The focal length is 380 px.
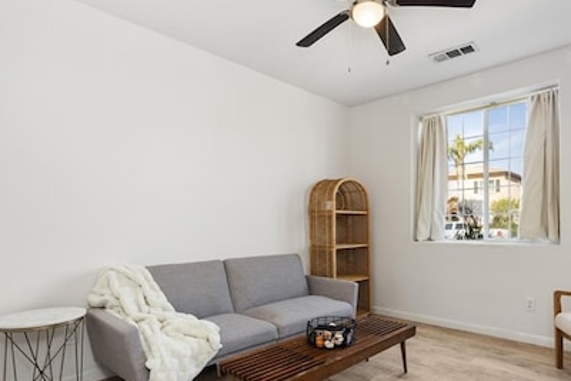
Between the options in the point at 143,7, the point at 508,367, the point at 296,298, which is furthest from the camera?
the point at 296,298

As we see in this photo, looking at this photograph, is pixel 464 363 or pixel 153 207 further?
pixel 153 207

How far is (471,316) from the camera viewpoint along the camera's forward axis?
357 centimetres

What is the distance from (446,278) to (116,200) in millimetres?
3213

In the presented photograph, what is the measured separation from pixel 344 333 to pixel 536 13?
269 centimetres

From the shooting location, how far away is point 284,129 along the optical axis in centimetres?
434

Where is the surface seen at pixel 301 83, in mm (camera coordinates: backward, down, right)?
(-4382, -1173, 224)

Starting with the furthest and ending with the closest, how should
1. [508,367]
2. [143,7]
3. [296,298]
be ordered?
[296,298], [143,7], [508,367]

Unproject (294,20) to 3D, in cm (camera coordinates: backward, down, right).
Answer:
(-307, -129, 10)

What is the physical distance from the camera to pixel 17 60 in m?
2.85

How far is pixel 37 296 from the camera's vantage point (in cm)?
276

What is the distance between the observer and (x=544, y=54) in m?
3.25

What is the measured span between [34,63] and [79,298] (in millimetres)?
1618

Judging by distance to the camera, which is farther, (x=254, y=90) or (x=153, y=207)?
(x=254, y=90)

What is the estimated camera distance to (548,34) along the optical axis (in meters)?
2.95

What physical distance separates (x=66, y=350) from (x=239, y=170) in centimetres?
201

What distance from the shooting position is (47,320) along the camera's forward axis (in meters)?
2.40

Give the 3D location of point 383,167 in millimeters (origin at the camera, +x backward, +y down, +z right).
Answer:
(-4596, -271, 1232)

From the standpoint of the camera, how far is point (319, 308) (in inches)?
128

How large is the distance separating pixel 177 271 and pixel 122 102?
54.6 inches

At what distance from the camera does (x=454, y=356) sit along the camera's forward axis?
9.66 feet

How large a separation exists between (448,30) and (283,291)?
2721mm

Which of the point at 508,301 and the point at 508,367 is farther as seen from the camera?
the point at 508,301
